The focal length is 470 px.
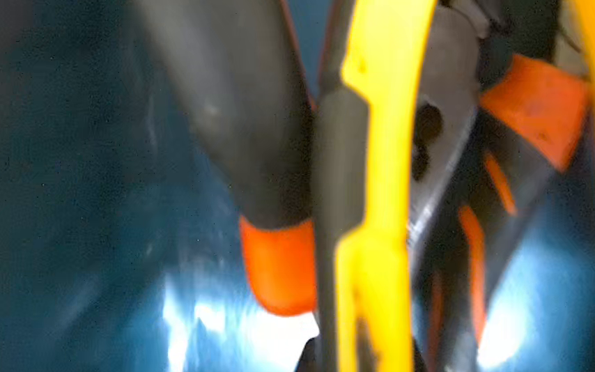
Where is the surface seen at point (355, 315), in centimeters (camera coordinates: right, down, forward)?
(0.8, 1.4, 6.1)

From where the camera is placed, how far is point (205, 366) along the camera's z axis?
0.415ft

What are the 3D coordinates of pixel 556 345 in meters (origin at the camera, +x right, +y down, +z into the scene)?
(0.066, 0.037, 0.121)

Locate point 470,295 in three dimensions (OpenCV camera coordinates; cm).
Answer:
(3.6, 2.1, 9.8)

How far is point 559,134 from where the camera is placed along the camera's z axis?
9.1 centimetres

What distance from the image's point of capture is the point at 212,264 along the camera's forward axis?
118mm

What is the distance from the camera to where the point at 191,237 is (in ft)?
0.382

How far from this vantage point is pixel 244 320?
0.122m

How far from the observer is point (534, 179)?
0.093m

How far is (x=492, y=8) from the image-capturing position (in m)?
0.089

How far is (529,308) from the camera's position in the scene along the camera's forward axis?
0.119m

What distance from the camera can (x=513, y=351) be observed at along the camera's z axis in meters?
0.123
